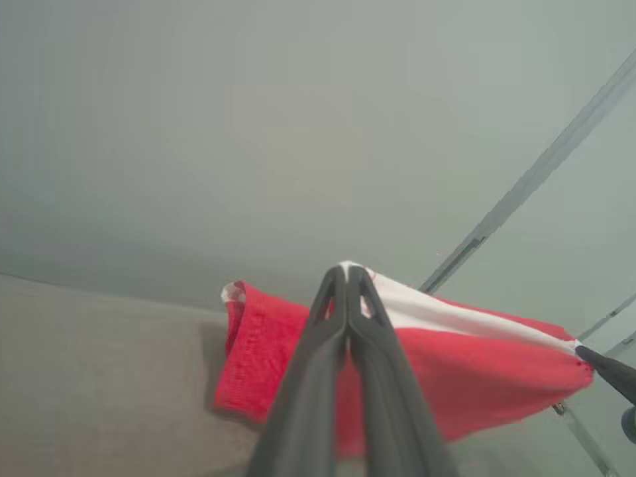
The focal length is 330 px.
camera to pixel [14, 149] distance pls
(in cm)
about 39.0 cm

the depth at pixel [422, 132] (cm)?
about 49.3 cm

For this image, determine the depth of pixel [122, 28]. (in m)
about 0.339 m

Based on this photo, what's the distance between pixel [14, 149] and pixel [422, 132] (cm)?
about 52.4 cm

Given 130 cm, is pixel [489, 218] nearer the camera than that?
yes

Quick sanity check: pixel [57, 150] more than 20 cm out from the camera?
yes

